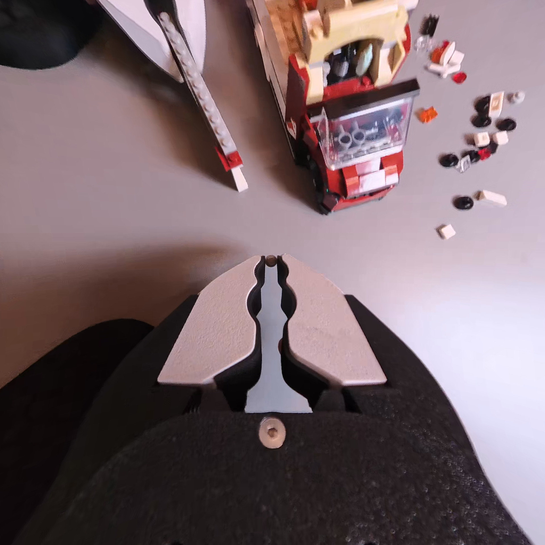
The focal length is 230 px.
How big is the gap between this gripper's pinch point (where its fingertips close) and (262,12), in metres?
0.169

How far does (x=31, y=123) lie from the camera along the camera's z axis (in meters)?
0.177

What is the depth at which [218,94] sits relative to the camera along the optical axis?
7.05 inches

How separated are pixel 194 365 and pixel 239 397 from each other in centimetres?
10.8

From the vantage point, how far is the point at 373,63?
0.130 meters

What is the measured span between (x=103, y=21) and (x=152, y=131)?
10.2 centimetres

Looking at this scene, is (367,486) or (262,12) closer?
(367,486)

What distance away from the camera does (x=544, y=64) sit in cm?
18.1

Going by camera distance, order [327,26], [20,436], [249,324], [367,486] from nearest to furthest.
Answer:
[367,486] → [249,324] → [327,26] → [20,436]

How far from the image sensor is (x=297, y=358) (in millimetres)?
70

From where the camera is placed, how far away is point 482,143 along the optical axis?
0.559 ft

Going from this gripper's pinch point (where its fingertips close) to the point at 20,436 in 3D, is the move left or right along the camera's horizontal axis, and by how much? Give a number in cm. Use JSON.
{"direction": "left", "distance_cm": 15.4}

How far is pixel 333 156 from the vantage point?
0.434 feet

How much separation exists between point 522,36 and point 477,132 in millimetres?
90

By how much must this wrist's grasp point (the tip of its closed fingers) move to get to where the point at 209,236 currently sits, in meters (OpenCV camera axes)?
(-0.047, -0.018, 0.027)

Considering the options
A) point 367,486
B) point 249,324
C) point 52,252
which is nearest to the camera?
point 367,486

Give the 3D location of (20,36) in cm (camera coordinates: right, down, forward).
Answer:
(-18.0, -16.9, 16.4)

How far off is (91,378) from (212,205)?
139mm

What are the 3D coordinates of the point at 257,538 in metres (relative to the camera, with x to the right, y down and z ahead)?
(-0.002, 0.043, 0.037)

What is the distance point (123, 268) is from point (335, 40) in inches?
7.35

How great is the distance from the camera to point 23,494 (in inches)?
5.44

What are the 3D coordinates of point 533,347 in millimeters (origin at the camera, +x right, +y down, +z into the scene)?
(189, 54, 165)

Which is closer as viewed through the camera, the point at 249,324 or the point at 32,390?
the point at 249,324

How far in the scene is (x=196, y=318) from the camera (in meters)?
0.084

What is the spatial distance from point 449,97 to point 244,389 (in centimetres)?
25.2

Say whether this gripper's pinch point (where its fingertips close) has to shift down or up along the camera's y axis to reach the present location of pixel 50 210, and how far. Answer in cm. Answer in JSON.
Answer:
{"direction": "up", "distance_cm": 3.8}

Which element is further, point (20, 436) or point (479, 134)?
point (479, 134)
